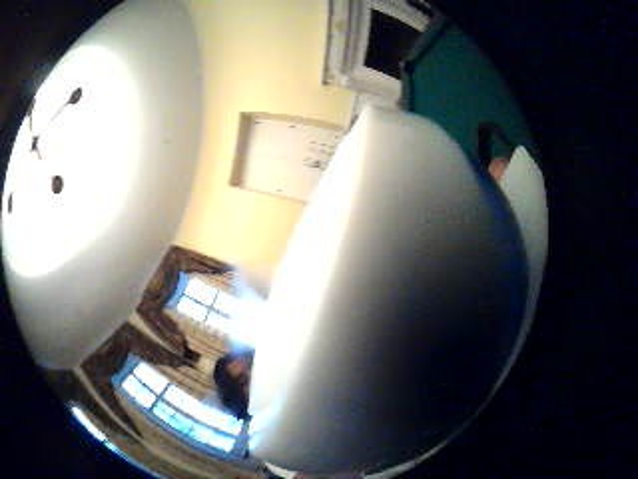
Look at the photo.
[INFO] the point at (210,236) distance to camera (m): 2.789
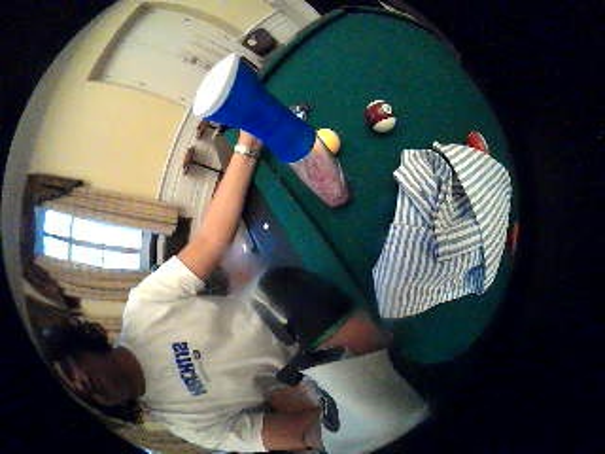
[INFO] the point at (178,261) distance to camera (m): 0.320
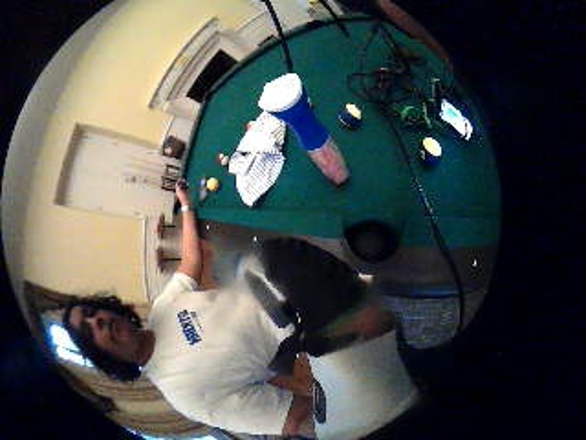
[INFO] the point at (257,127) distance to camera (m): 0.457
